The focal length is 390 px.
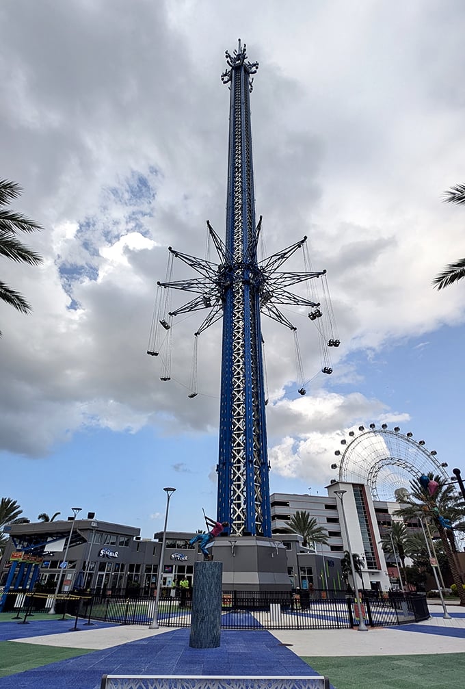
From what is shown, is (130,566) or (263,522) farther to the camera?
(130,566)

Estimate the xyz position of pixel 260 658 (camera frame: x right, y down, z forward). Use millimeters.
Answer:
(806, 9133, 11367)

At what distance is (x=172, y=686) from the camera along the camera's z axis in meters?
5.05

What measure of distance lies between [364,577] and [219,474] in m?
58.8

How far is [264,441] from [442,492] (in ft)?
77.9

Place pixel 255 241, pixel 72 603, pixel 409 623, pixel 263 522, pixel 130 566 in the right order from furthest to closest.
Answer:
pixel 130 566, pixel 255 241, pixel 263 522, pixel 72 603, pixel 409 623

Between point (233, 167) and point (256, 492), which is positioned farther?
point (233, 167)

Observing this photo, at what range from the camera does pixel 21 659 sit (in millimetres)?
11211

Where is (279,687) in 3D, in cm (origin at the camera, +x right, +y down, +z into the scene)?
(61, 447, 508)

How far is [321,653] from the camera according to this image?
12.4 metres

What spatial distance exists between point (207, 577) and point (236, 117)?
50430 millimetres

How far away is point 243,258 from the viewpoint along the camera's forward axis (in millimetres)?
39875

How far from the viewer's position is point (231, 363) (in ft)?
116

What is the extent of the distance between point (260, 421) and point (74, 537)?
27.4 m

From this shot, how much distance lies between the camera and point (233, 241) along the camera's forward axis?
41.0m

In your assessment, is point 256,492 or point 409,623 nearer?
point 409,623

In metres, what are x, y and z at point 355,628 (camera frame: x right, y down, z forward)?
(6.02, 13.85, 19.06)

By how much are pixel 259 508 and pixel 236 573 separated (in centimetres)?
534

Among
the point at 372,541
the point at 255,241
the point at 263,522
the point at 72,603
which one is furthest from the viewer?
the point at 372,541

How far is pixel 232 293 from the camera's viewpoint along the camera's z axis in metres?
38.8

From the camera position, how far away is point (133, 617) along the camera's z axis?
21.7m

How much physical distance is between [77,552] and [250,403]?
31.2 meters

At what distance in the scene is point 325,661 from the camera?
11234 millimetres
